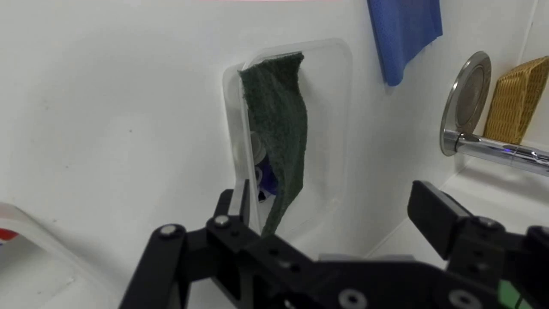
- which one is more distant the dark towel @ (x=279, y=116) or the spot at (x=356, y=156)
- the spot at (x=356, y=156)
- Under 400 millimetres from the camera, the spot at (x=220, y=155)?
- yep
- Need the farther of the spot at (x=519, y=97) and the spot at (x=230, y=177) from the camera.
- the spot at (x=519, y=97)
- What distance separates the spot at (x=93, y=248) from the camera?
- 225 millimetres
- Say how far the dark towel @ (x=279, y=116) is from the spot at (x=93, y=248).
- 164 millimetres
